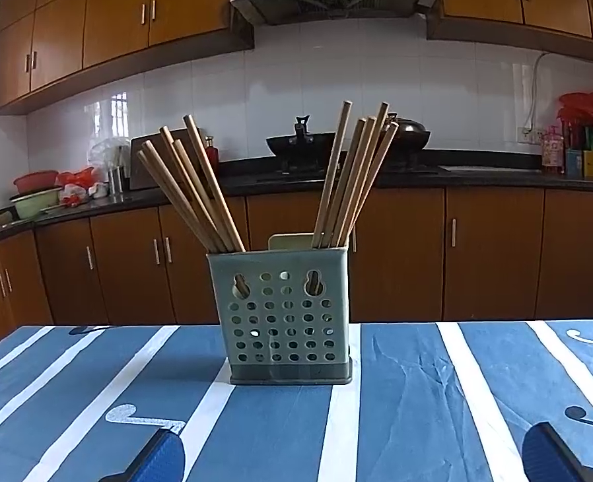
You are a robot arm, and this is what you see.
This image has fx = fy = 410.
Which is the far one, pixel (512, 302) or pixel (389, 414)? pixel (512, 302)
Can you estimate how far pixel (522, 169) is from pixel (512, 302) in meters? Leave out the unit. 0.80
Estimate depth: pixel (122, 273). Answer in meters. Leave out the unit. 1.72
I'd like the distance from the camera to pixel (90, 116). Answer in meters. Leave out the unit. 2.23
